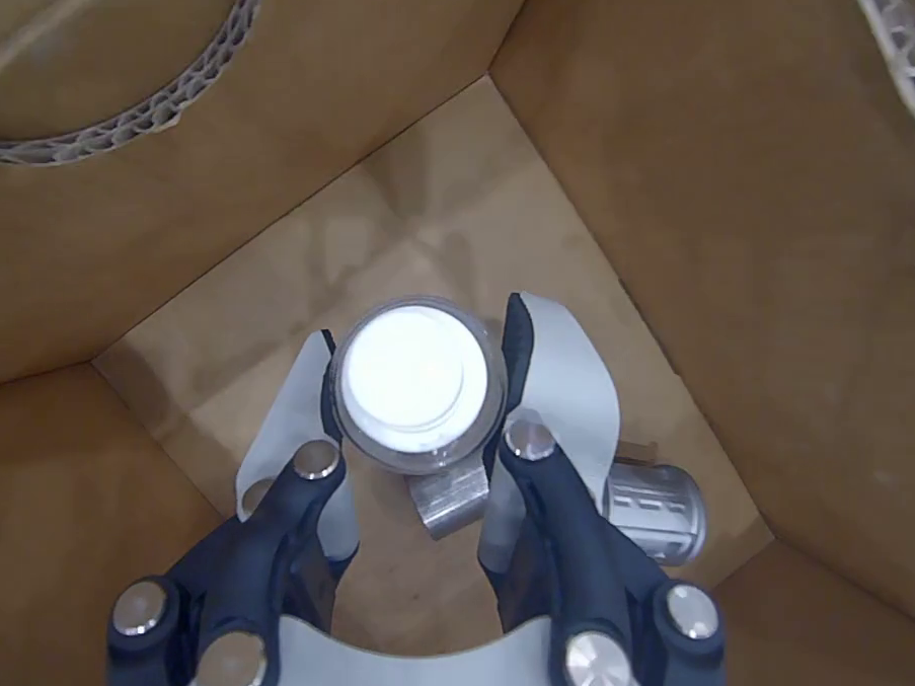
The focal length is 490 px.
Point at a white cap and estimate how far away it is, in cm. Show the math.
Pixel: (413, 378)
Edges: (348, 345), (479, 411)
Apparent size = sqrt((479 - 348)**2 + (411 - 345)**2) = 147 px
Actual size ~ 3.0 cm
Distance from the camera = focal length * actual size / apparent size = 490 * 3.0 / 147 = 10.0 cm
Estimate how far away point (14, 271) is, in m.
0.107
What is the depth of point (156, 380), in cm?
21.4
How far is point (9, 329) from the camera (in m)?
0.131
